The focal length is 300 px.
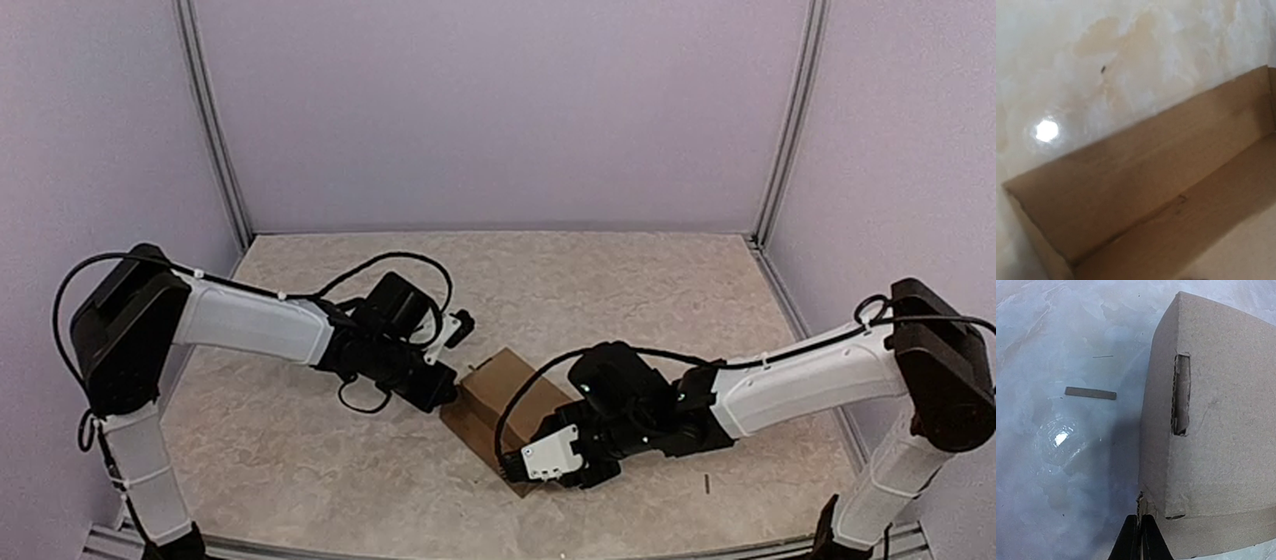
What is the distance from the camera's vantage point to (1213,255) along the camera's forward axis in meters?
0.102

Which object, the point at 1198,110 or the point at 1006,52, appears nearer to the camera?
the point at 1006,52

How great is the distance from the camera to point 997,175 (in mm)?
108

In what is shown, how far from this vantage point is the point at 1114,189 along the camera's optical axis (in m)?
0.131

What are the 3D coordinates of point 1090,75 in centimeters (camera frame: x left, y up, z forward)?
(2.0, 2.9, 13.0)

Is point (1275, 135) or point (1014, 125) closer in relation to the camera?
point (1014, 125)

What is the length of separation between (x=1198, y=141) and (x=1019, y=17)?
0.107m

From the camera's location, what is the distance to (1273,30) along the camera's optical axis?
20.9 cm

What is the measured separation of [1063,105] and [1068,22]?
38 millimetres

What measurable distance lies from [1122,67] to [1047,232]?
0.267 feet

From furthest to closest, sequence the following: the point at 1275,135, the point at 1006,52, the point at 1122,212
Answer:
the point at 1275,135, the point at 1122,212, the point at 1006,52

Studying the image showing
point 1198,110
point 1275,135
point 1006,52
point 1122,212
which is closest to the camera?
point 1006,52

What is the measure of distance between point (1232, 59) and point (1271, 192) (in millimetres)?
94

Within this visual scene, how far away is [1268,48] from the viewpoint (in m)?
0.204

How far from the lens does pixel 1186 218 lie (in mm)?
124

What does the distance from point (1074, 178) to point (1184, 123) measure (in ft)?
0.212

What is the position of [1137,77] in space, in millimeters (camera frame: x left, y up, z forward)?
(-1, 30, 143)

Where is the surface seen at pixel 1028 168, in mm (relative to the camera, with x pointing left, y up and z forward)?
(43, -11, 114)

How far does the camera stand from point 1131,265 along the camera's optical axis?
4.12 inches

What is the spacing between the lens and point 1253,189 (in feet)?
0.427

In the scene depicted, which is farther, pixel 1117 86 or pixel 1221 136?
pixel 1221 136

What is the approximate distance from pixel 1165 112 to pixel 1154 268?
7.8cm

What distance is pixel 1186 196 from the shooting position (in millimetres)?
143
